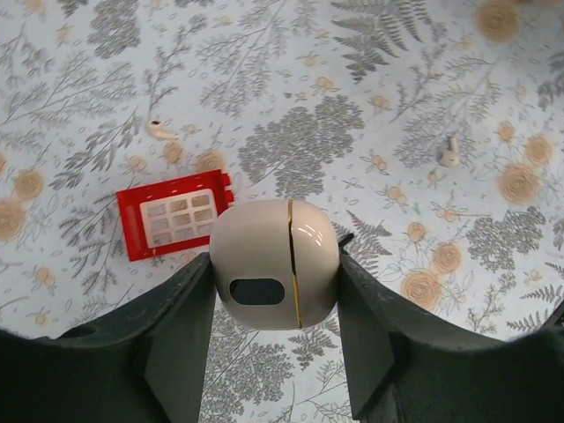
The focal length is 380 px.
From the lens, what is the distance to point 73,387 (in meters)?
0.05

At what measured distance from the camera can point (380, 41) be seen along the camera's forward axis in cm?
38.8

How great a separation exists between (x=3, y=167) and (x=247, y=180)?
0.24 meters

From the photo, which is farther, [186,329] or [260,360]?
[260,360]

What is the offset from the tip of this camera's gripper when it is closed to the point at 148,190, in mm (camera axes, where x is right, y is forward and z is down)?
(-121, 200, -39)

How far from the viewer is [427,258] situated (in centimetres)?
37.2

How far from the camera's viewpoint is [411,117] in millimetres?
383

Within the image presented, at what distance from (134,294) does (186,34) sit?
263 mm

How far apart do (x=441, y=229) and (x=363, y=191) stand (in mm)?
87

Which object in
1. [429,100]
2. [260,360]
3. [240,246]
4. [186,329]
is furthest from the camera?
[429,100]

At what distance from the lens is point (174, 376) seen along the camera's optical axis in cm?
8.5

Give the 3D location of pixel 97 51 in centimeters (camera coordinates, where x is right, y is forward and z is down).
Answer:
(-18.5, 37.8, -16.1)

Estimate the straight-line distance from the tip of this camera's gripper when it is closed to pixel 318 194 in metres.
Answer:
0.23

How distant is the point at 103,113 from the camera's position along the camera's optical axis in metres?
0.37

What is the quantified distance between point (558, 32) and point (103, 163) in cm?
48.6

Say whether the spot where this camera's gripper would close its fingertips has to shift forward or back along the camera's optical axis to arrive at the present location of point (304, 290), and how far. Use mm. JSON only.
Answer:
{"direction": "back", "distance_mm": 21}

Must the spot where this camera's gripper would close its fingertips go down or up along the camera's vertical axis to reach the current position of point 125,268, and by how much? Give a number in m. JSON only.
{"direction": "down", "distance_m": 0.034}

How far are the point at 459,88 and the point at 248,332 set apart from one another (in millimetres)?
323

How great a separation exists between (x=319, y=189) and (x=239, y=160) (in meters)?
0.08

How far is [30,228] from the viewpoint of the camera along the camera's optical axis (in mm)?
362

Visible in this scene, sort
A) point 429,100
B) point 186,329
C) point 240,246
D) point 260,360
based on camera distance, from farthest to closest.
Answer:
point 429,100 > point 260,360 > point 240,246 > point 186,329

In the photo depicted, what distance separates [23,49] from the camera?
37.6cm

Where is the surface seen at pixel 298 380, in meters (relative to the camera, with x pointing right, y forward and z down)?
(0.015, 0.358, 0.161)

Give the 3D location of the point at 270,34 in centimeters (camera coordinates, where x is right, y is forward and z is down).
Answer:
(-1.2, 38.5, -18.0)

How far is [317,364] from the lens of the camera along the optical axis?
14.18 inches

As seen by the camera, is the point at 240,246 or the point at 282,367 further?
the point at 282,367
